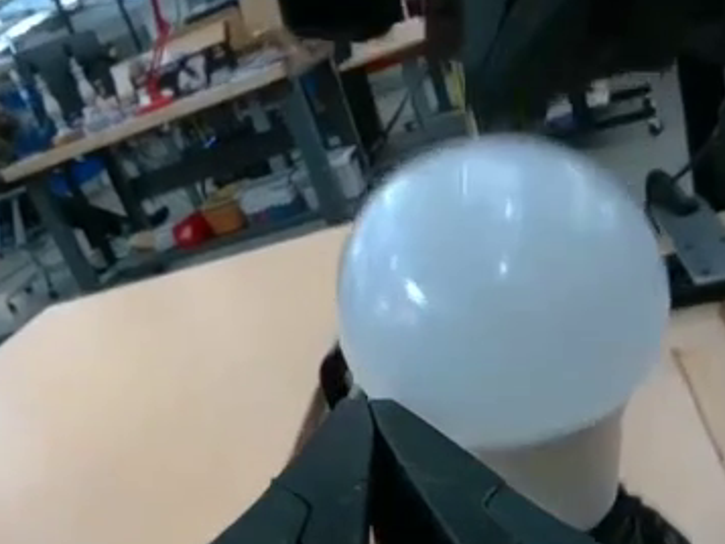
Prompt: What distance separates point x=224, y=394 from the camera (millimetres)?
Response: 715 millimetres

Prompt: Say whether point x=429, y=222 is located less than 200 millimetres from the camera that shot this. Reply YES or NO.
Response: YES

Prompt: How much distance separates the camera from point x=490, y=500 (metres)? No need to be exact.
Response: 0.07 metres

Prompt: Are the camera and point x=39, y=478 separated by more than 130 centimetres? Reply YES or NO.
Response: NO

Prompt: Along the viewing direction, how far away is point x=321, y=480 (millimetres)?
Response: 73 millimetres

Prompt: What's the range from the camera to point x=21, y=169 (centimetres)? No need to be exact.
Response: 260 centimetres

